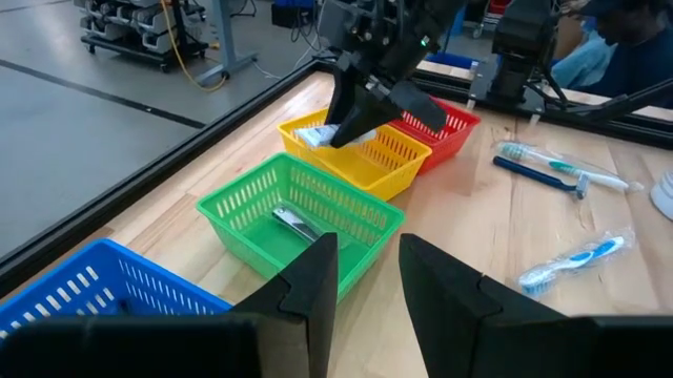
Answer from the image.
Along the approach axis, how far is the blue basket seen at (x=108, y=282) ahead of the jaws?
Approximately 0.126 m
To grab the blue basket seen at (x=108, y=282), do I steer left or right?
Left
Is the green basket seen at (x=286, y=182) positioned less than 0.18 m from the arm's fingertips? True or false?
False
